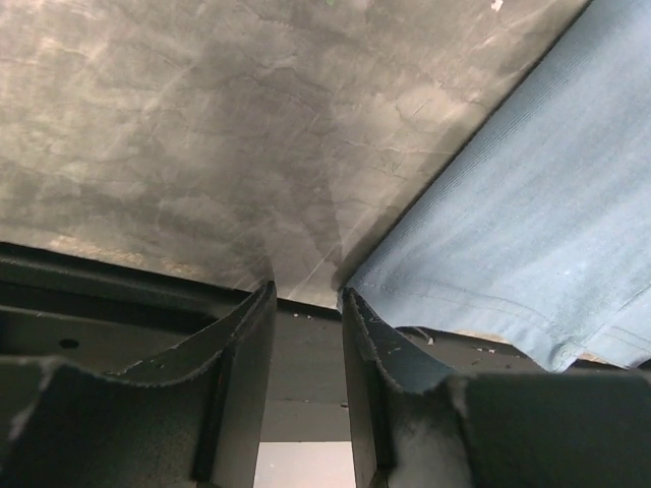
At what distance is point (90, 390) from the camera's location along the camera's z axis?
40 mm

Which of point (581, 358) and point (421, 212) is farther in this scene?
point (581, 358)

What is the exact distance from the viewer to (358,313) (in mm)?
112

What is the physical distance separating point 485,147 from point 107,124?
10.6cm

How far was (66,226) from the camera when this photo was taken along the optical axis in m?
0.11

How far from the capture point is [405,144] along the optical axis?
11.7 cm

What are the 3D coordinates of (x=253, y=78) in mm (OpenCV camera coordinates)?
(-17, -40, 95)

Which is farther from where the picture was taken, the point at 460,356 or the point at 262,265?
the point at 460,356

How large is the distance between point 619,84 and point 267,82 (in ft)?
0.34

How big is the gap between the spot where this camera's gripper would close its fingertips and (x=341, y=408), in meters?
0.12

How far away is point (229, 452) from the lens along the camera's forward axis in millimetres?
84

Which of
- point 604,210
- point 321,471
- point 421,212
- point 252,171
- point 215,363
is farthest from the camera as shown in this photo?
point 321,471

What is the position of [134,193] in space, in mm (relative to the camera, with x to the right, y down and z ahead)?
(-53, -15, 111)

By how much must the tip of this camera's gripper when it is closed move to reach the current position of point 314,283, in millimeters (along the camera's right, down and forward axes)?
(2, -3, 6)

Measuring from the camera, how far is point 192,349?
3.36 inches

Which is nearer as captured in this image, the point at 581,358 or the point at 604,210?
the point at 604,210

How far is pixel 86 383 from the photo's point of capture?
39 mm

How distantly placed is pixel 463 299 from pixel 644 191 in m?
0.08

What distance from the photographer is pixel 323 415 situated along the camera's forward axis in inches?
9.23

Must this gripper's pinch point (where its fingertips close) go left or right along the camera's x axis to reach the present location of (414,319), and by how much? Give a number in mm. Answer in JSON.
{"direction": "right", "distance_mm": 45}

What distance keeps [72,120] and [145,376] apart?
67 mm

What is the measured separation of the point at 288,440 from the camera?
0.25 m

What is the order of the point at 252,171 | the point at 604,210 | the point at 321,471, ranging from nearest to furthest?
1. the point at 252,171
2. the point at 604,210
3. the point at 321,471

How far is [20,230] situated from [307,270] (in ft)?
0.29

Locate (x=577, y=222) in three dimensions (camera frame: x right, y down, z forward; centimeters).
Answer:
(10.3, -1.0, 16.0)

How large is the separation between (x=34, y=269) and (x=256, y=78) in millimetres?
91

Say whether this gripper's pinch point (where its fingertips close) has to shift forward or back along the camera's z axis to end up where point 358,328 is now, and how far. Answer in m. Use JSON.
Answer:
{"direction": "back", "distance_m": 0.049}
